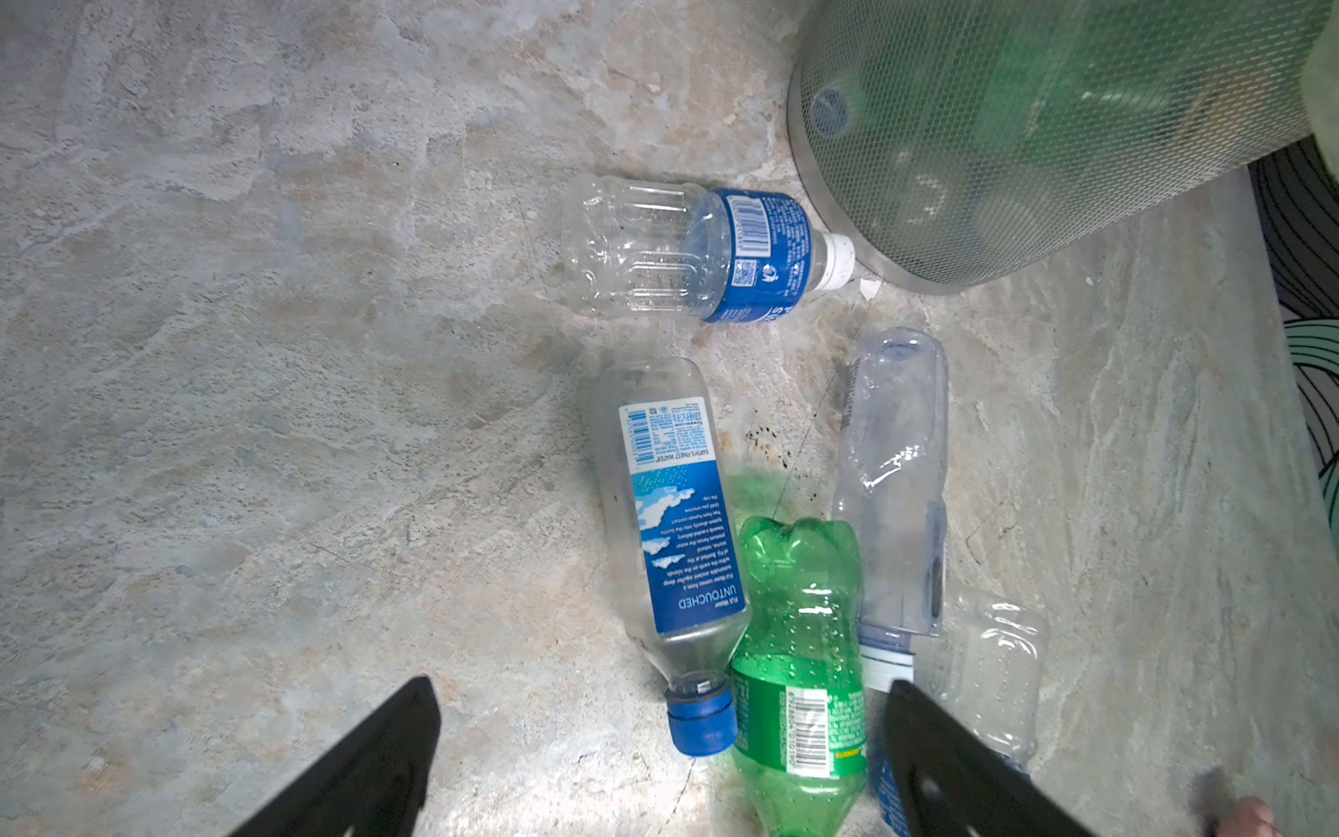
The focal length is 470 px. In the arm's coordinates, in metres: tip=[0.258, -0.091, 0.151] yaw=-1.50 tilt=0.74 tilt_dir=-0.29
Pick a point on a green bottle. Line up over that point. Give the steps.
Green bottle: pixel (797, 658)
Going straight down, the gripper lands at: (565, 608)
Error right in the picture ≈ 0.094 m
Error up in the picture ≈ -0.018 m
Picture right, in the arm's axes = (cos(yaw), sin(yaw)) = (cos(-1.50), sin(-1.50)) = (0.071, -0.997)
Picture up, in the arm's axes = (-sin(yaw), cos(yaw)) = (0.997, 0.071)
Move = error right × picture right + error up × picture up = 0.094 × (0.071, -0.997) + (-0.018) × (0.997, 0.071) = (-0.011, -0.095) m
Target = tip + move = (0.258, -0.091) + (-0.011, -0.095) = (0.247, -0.186) m
Distance to move = √((-0.011)² + (-0.095)²) = 0.096 m
Lined up before moving (within 0.02 m)? 0.096 ≥ 0.02, so no
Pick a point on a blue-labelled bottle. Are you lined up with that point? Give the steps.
Blue-labelled bottle: pixel (667, 248)
Going straight down, the gripper lands at: (565, 608)
Error right in the picture ≈ 0.033 m
Error up in the picture ≈ 0.151 m
Picture right, in the arm's axes = (cos(yaw), sin(yaw)) = (cos(-1.50), sin(-1.50)) = (0.071, -0.997)
Picture up, in the arm's axes = (-sin(yaw), cos(yaw)) = (0.997, 0.071)
Move = error right × picture right + error up × picture up = 0.033 × (0.071, -0.997) + 0.151 × (0.997, 0.071) = (0.153, -0.022) m
Target = tip + move = (0.258, -0.091) + (0.153, -0.022) = (0.411, -0.113) m
Distance to move = √(0.153² + (-0.022)²) = 0.155 m
Lined up (within 0.02 m)? 0.155 ≥ 0.02, so no
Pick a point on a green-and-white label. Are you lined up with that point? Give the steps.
Green-and-white label: pixel (802, 727)
Going straight down, the gripper lands at: (565, 608)
Error right in the picture ≈ 0.092 m
Error up in the picture ≈ -0.043 m
Picture right, in the arm's axes = (cos(yaw), sin(yaw)) = (cos(-1.50), sin(-1.50)) = (0.071, -0.997)
Picture up, in the arm's axes = (-sin(yaw), cos(yaw)) = (0.997, 0.071)
Move = error right × picture right + error up × picture up = 0.092 × (0.071, -0.997) + (-0.043) × (0.997, 0.071) = (-0.036, -0.095) m
Target = tip + move = (0.258, -0.091) + (-0.036, -0.095) = (0.222, -0.186) m
Distance to move = √((-0.036)² + (-0.095)²) = 0.102 m
Lined up (within 0.02 m)? 0.102 ≥ 0.02, so no
